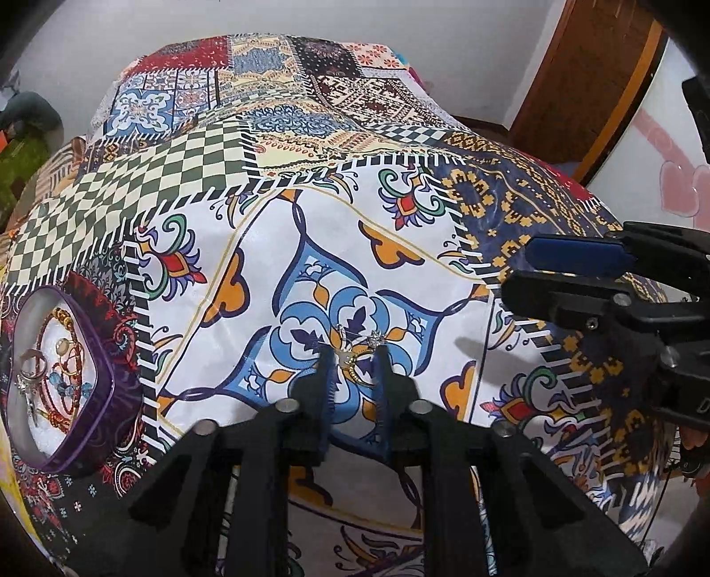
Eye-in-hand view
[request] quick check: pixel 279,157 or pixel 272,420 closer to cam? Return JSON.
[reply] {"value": "pixel 272,420"}
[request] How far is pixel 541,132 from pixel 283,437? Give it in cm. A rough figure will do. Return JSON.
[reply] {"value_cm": 214}
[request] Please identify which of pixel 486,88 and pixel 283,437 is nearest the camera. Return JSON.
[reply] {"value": "pixel 283,437"}
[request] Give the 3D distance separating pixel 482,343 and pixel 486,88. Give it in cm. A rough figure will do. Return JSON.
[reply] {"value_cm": 207}
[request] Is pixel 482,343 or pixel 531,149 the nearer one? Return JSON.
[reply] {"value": "pixel 482,343"}
